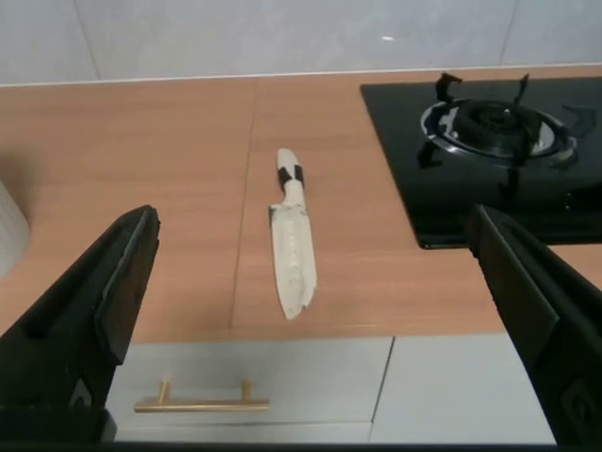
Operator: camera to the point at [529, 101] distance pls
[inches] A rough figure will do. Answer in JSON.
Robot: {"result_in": 25}
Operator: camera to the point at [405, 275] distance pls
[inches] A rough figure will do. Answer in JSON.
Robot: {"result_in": 15}
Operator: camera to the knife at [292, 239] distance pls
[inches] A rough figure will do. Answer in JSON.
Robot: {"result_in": 16}
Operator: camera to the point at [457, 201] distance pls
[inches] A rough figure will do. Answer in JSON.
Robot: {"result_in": 18}
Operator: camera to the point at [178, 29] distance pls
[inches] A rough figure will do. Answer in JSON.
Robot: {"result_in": 29}
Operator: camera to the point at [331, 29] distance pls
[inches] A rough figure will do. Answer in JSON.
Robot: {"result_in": 30}
